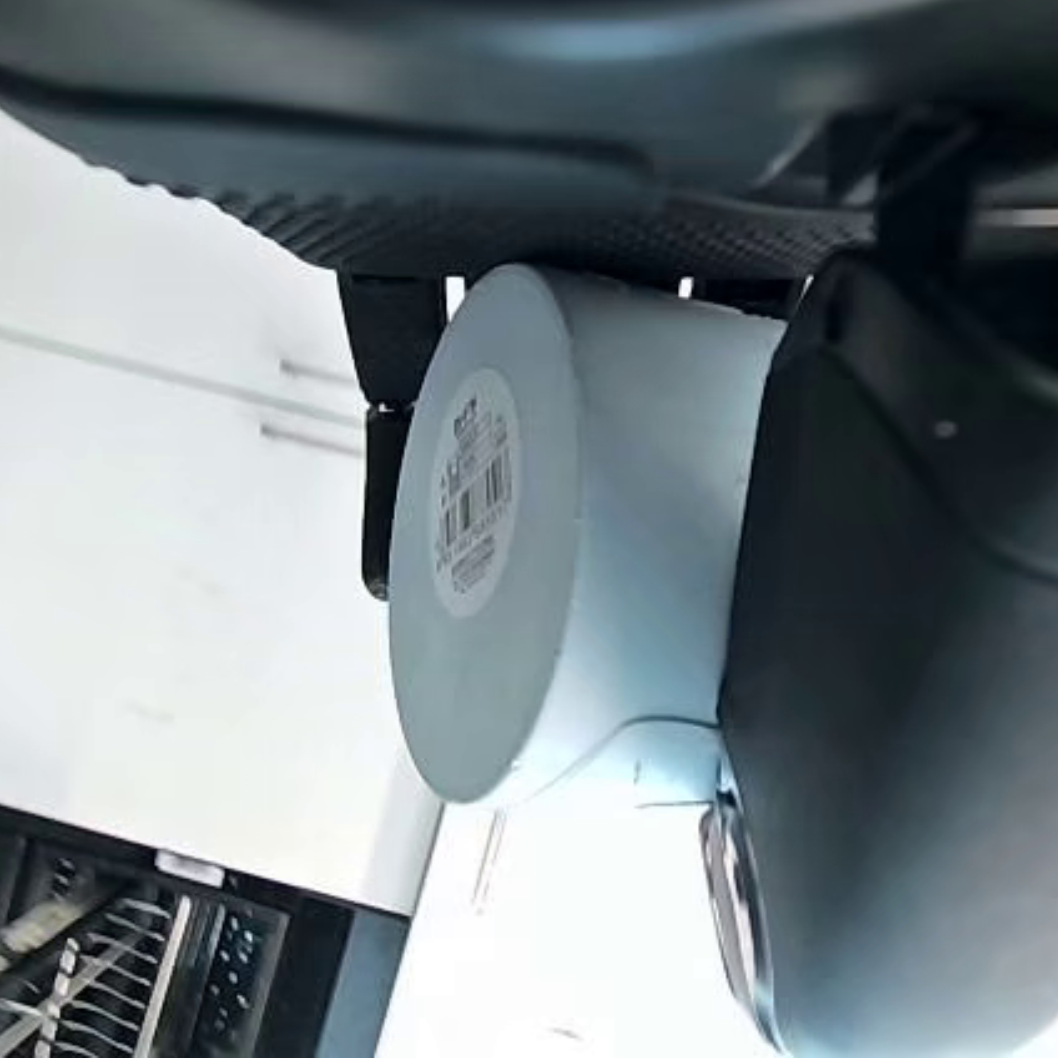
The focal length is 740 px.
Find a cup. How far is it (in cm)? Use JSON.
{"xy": [582, 532], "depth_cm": 6.9}
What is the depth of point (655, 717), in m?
0.071
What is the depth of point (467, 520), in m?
0.090
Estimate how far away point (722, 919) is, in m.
0.072
